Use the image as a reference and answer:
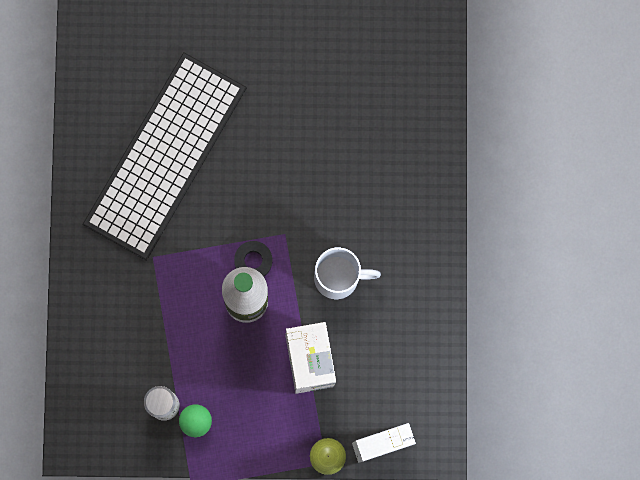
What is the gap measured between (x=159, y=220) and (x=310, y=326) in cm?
36.0

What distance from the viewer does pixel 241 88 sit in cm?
321.3

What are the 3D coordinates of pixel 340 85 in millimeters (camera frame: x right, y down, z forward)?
(37, -277, 3233)

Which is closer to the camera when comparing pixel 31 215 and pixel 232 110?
pixel 232 110

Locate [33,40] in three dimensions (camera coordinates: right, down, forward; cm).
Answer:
(-63.7, -44.3, 400.2)

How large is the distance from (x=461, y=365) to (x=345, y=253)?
289 mm

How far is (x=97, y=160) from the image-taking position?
3204 millimetres

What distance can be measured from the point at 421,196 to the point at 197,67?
461 millimetres

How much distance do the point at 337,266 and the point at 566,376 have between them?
934 millimetres

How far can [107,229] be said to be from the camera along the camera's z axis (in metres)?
3.170

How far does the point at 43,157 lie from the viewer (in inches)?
156.15

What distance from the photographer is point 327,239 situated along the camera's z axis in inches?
125.75

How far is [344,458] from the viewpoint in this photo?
309.9 centimetres

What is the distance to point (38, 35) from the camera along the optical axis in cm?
400.3

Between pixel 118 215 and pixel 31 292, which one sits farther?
pixel 31 292

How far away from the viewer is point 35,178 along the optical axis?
3959 mm

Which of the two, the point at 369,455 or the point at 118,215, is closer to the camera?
the point at 369,455

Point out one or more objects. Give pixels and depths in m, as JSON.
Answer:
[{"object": "mug", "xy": [340, 273], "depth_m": 3.182}]
